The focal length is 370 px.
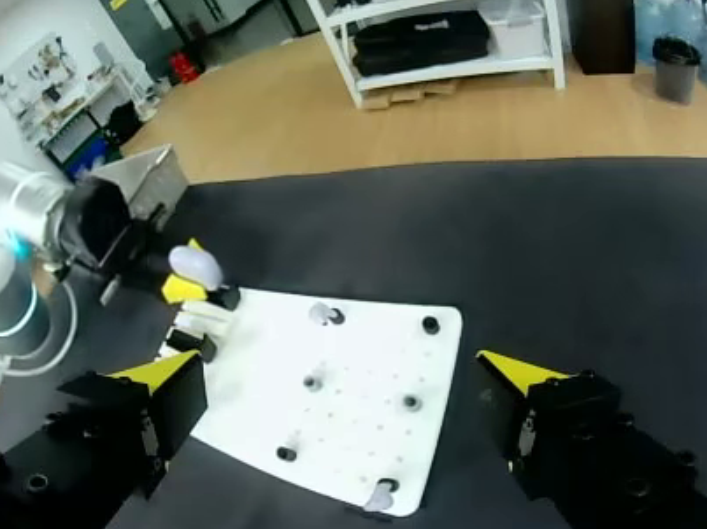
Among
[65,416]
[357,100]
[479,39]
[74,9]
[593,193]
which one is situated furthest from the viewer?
[74,9]

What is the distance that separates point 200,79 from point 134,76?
3.579ft

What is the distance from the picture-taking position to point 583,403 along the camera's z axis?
0.212 feet

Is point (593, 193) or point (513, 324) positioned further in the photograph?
point (593, 193)

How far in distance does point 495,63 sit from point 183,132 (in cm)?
266.5

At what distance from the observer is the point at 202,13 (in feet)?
11.28

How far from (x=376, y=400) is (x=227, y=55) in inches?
188.06

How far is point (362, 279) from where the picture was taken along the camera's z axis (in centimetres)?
33.6

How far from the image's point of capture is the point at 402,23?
70.36 inches

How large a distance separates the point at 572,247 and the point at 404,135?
1570 mm

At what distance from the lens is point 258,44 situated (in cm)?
370.7

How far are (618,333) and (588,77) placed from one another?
1.92 meters

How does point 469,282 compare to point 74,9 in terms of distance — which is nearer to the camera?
point 469,282

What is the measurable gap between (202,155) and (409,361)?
8.530ft

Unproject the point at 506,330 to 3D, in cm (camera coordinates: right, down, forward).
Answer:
(11.3, 5.0, 25.7)

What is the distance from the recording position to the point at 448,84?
1788 mm

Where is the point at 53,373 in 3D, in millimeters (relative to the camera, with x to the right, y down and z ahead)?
(-474, 190, 431)

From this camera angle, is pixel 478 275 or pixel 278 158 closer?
pixel 478 275

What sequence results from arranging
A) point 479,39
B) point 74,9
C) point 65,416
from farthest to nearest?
point 74,9, point 479,39, point 65,416

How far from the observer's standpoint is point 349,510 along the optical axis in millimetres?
218

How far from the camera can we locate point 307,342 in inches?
12.16

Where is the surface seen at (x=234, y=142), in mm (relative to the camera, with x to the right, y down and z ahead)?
(-825, -830, 2374)

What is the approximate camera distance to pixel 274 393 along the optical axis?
0.952ft
